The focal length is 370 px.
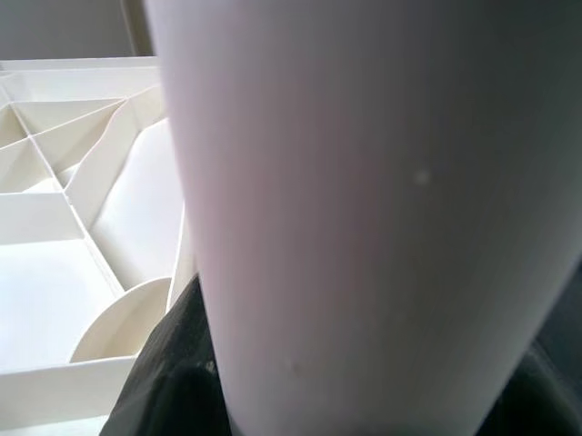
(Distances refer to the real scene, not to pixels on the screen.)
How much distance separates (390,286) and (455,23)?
30 millimetres

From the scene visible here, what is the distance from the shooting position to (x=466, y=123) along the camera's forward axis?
0.129ft

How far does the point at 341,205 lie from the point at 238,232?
0.052ft

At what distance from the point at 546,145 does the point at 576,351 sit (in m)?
0.043

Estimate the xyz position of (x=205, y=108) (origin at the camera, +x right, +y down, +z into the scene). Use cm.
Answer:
(-1.1, -1.3, 4.7)

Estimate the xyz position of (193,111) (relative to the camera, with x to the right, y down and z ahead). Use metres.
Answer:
(-0.013, -0.013, 0.049)

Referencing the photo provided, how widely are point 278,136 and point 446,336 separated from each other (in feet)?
0.117

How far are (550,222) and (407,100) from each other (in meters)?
0.025

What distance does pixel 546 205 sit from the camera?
0.044 meters

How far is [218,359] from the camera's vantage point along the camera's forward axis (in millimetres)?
60

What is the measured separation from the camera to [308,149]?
1.67 inches

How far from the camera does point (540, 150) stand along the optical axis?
0.134 feet

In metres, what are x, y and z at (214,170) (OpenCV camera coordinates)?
(-0.010, -0.006, 0.050)

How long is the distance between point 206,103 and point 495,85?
33mm

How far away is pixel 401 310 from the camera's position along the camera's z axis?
0.158 ft

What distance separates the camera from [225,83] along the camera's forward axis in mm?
45

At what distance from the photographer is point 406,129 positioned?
0.040 metres

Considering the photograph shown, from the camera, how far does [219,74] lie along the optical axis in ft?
0.146
